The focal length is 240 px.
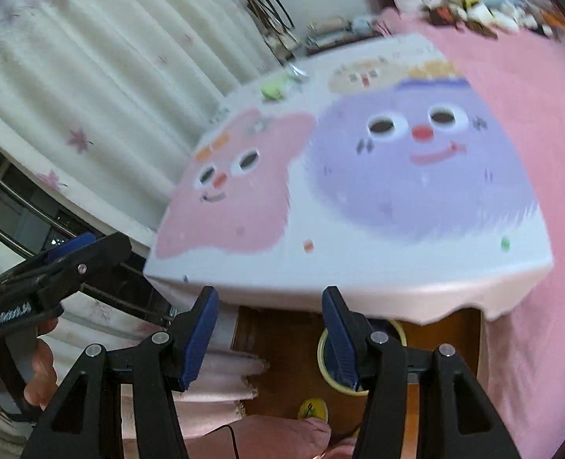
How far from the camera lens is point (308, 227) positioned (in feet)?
1.119

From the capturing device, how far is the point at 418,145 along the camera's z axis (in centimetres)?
30.4

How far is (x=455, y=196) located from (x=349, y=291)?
187 millimetres

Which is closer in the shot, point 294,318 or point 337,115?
point 337,115

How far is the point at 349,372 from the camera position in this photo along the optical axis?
2.92 inches

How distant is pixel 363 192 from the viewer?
32.2 cm

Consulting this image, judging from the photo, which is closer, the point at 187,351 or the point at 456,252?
the point at 187,351

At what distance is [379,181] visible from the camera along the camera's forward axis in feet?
1.038

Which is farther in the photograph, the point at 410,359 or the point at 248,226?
the point at 248,226

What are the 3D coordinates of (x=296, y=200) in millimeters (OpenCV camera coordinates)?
(22, -45, 373)

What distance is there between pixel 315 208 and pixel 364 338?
0.278m

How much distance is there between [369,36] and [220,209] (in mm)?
1352

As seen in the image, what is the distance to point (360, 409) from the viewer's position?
63.9cm

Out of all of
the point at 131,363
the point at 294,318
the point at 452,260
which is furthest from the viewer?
the point at 294,318

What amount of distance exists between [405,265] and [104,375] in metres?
0.287

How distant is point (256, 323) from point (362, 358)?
3.375ft

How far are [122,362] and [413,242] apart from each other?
0.295 meters

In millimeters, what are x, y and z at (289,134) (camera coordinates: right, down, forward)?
(15, -195, 467)

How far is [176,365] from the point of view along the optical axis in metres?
0.068

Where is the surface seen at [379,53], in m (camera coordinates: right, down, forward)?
(0.273, -0.481, 0.492)

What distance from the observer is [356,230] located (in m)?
0.304

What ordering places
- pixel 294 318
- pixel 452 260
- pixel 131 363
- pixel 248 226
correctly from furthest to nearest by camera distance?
pixel 294 318 → pixel 248 226 → pixel 452 260 → pixel 131 363

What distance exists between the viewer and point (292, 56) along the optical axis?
4.016 feet
